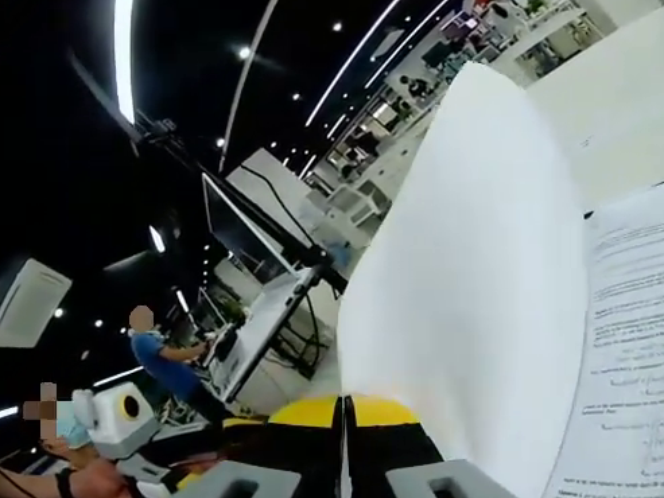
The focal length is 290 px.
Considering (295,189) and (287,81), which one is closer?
(287,81)

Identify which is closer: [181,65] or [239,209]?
[239,209]

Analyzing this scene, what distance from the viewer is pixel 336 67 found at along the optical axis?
14.702 feet

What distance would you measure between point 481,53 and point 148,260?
390.8 cm

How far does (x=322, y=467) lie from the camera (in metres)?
0.058

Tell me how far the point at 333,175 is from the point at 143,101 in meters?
3.817

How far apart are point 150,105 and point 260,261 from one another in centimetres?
292.2

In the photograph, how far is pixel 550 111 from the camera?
412mm

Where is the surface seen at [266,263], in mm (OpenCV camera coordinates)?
(-125, 26, 532)

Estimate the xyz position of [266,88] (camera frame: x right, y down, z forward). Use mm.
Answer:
(-995, -2454, 3746)

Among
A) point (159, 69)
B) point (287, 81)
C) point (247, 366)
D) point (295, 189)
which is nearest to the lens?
point (247, 366)

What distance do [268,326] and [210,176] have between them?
270 mm

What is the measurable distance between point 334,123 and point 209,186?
18.299 ft

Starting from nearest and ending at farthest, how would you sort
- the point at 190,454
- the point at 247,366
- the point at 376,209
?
the point at 190,454
the point at 247,366
the point at 376,209

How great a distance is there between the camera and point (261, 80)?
3.495m

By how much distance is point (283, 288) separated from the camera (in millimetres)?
517

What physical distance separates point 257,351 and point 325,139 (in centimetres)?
560.1

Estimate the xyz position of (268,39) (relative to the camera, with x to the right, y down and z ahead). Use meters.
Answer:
(-0.802, -2.670, 2.825)

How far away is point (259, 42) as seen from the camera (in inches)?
94.04

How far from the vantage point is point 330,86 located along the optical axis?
15.845 ft

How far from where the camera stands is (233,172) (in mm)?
4668

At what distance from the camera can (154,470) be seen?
15.0 cm
